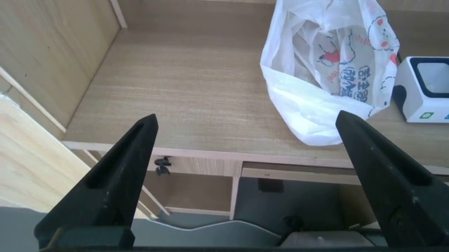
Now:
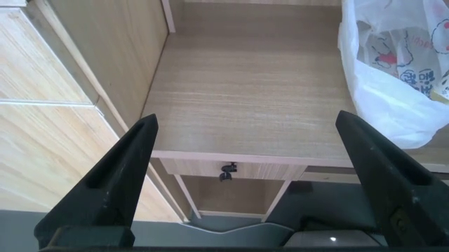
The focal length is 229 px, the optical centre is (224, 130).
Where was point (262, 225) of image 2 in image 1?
[231, 223]
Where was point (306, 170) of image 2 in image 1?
[243, 166]
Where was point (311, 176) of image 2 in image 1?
[252, 172]
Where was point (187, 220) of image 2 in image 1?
[155, 217]
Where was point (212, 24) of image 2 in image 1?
[166, 20]
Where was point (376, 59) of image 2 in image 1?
[320, 58]
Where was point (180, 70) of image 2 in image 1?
[124, 65]
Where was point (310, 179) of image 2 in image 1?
[252, 175]
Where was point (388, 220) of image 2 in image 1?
on the gripper
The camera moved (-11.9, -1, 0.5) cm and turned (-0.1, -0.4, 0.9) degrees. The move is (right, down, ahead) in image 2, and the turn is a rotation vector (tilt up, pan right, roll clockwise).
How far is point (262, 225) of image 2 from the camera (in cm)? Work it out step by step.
Match in image 1: (231, 223)
Lens distortion: small
Without the rotation = (231, 223) rotated by (0.1, 0.4, -0.9) degrees = (234, 222)
Disparity in x = 234 - 262 = -28 px
Pixels from centre = 234 - 224 = 10 px
Depth = (focal length * move right - pixels from centre * move ahead) / disparity = (229 * (-11.9) - 10 * 0.5) / (-28) = (-2725.1 - 5) / (-28) = -2730.1 / (-28) = 97.5 cm
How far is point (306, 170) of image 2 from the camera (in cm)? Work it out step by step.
Match in image 1: (243, 166)
Lens distortion: small
Without the rotation = (243, 166) rotated by (0.1, 0.4, -0.9) degrees = (245, 165)
Disparity in x = 245 - 306 = -61 px
Pixels from centre = 245 - 224 = 21 px
Depth = (focal length * move right - pixels from centre * move ahead) / disparity = (229 * (-11.9) - 21 * 0.5) / (-61) = (-2725.1 - 10.5) / (-61) = -2735.6 / (-61) = 44.8 cm
